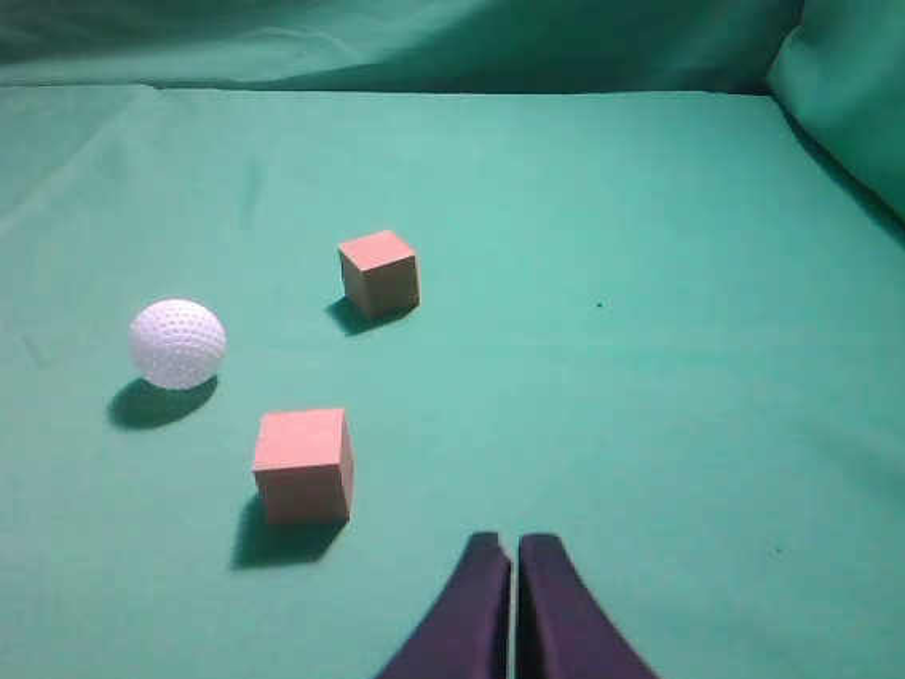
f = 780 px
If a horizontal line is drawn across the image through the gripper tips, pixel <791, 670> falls below it.
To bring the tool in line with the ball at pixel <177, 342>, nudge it left.
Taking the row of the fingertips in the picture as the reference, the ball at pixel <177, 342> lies above it.
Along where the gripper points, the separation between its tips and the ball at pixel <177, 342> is 21 centimeters.
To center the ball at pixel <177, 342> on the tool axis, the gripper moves 13 centimeters left and 6 centimeters down.
